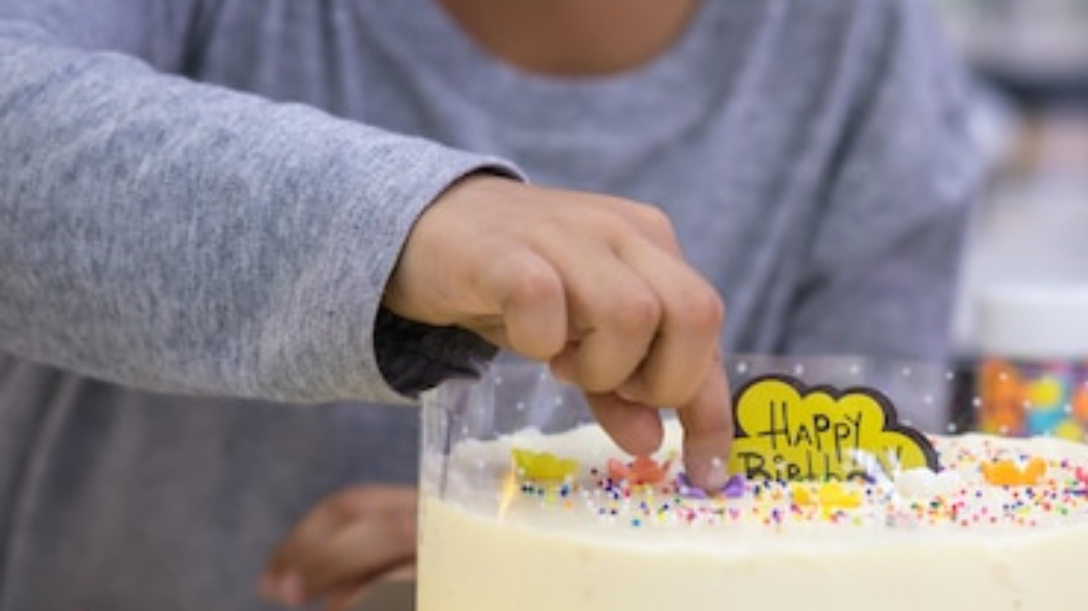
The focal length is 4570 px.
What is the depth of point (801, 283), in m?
1.71
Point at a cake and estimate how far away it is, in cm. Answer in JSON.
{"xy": [798, 571], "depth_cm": 112.5}
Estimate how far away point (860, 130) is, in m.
1.70
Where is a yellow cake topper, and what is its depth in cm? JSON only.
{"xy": [821, 433], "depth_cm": 120.7}
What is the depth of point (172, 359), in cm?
123.7
